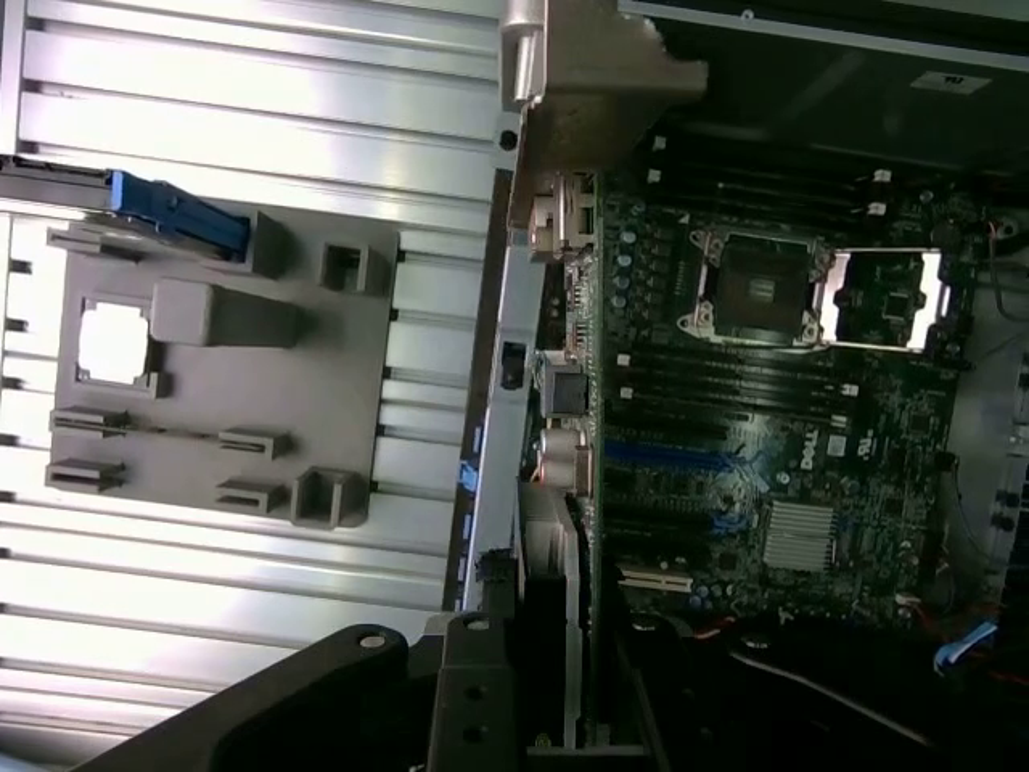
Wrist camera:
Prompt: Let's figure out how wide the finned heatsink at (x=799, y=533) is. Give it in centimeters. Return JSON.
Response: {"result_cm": 4.4}

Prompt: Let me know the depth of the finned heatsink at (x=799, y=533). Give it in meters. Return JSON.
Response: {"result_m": 0.418}

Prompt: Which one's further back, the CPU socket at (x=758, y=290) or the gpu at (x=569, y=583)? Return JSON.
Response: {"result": "CPU socket"}

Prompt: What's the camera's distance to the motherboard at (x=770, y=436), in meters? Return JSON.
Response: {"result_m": 0.418}

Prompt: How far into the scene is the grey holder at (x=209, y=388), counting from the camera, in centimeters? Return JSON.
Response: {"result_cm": 42.6}

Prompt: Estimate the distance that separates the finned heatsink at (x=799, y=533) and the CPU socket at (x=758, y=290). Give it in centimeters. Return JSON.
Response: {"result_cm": 16.3}

